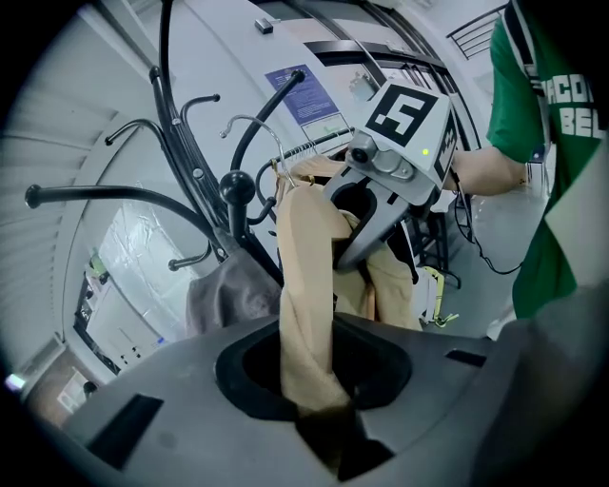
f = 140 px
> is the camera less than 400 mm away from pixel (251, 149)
No.
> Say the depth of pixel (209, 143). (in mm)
About 643 mm.
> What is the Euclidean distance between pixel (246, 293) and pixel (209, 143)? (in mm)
About 949 mm.
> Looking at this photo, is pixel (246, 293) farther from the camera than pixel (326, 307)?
Yes.
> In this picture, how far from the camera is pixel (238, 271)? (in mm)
About 152 mm.
